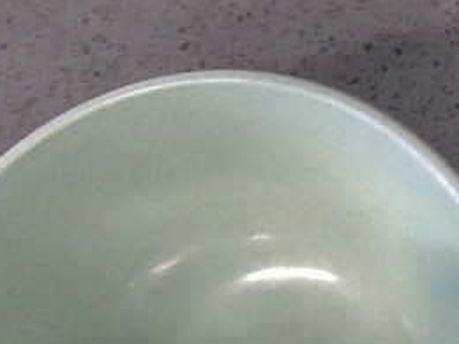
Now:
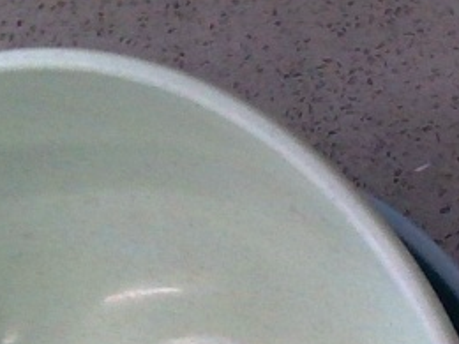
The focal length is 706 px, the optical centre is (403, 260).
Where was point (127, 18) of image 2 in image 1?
out of view
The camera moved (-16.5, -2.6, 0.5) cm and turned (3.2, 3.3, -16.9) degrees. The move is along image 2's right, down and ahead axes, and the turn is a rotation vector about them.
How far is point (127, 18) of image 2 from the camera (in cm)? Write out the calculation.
Match in image 1: out of view, so can't triangulate
Depth: about 21.8 cm
